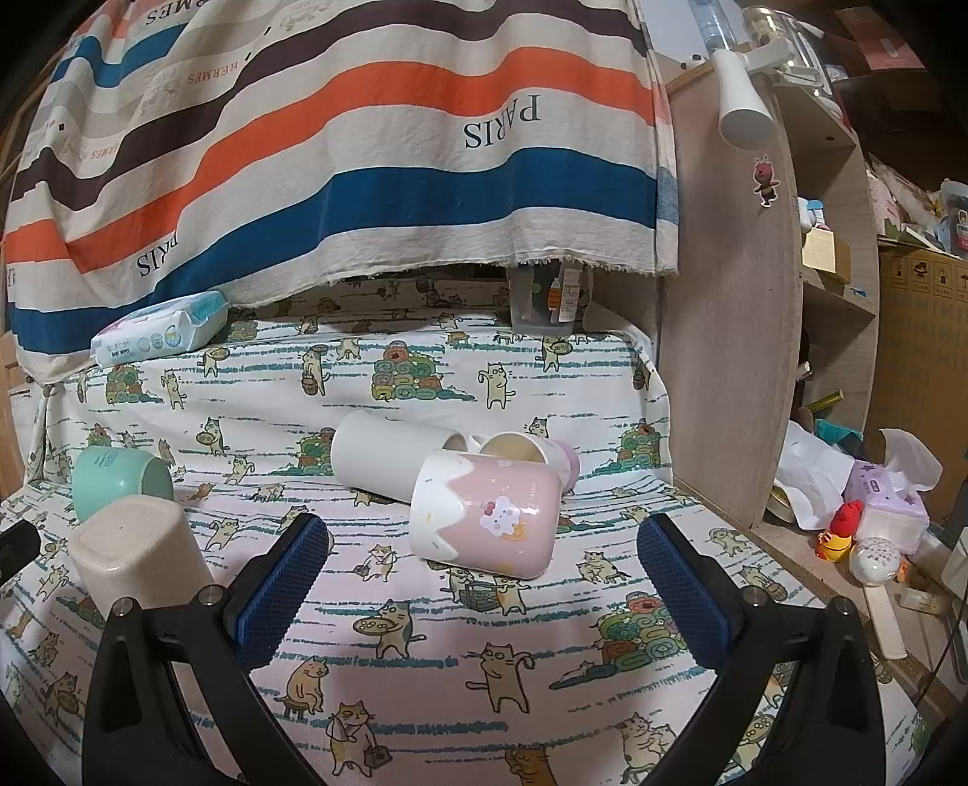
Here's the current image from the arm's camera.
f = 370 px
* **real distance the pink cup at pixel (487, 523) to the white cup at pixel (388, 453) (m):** 0.14
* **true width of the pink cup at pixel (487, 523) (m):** 0.09
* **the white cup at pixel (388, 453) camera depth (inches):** 13
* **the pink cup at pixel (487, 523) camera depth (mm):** 220
